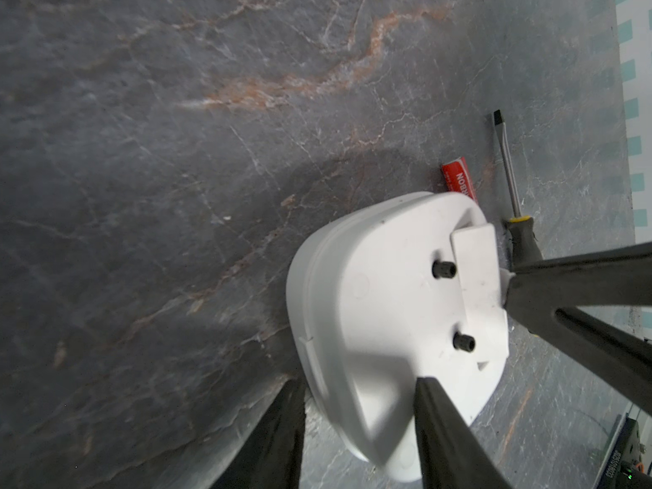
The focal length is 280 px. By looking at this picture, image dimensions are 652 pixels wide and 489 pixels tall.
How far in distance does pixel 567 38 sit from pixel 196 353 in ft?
1.374

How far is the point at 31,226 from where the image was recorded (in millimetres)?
81

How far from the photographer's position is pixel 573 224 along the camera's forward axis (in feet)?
0.879

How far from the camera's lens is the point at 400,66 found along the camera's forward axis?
5.77 inches

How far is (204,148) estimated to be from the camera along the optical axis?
0.100 meters

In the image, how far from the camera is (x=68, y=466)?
0.276 feet

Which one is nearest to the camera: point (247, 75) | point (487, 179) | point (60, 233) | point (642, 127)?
point (60, 233)

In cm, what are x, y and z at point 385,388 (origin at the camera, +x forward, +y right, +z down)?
(9.1, 2.0, 4.3)

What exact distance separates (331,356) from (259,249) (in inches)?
1.78

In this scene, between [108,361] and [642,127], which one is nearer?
[108,361]

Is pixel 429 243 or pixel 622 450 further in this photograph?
pixel 622 450

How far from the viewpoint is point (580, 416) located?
26.5 centimetres

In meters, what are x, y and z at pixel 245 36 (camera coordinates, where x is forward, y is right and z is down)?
(0.107, -0.029, -0.073)

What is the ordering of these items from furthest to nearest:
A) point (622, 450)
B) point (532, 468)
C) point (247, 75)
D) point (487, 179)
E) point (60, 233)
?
point (622, 450), point (532, 468), point (487, 179), point (247, 75), point (60, 233)

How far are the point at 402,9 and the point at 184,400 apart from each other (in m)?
0.196

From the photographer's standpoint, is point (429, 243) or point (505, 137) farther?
point (505, 137)

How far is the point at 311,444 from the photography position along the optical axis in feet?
0.390

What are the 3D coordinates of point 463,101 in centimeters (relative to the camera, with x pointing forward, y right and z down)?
(17.4, 9.1, -8.8)

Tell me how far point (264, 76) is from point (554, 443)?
1.131 ft

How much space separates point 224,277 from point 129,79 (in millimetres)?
63

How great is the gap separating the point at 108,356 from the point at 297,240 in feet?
0.216

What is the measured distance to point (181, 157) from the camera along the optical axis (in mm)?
97

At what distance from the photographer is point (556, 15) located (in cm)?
25.6
